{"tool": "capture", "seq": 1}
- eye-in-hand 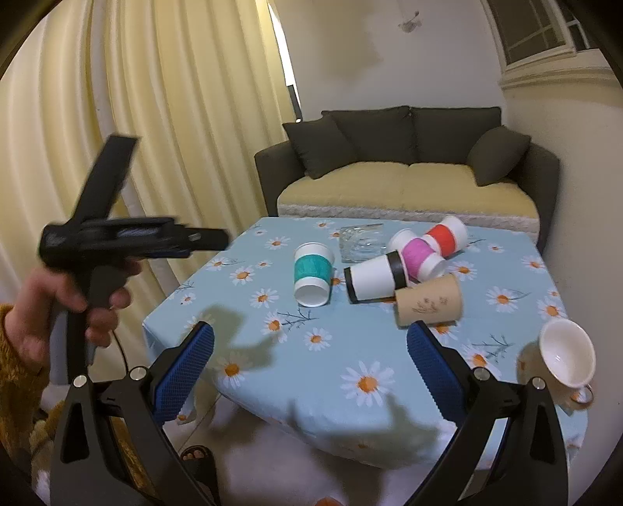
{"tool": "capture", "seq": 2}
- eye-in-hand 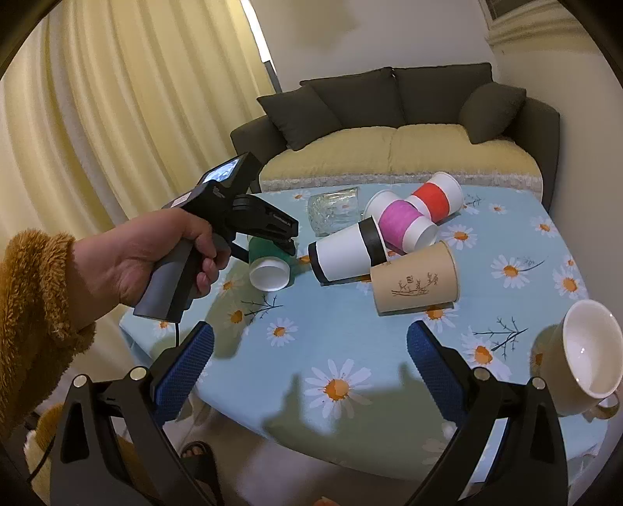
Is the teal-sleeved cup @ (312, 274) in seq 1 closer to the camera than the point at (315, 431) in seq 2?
No
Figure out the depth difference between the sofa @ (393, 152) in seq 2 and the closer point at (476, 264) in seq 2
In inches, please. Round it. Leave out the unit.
20
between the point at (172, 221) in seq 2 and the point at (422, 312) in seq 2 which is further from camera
point at (422, 312) in seq 2
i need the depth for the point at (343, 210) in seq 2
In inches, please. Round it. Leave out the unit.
14
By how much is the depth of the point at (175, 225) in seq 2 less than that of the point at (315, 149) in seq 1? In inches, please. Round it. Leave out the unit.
37
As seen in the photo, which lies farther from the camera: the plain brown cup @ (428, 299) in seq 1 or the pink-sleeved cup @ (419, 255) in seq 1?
pink-sleeved cup
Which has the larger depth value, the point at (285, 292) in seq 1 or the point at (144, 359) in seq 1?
point at (144, 359) in seq 1
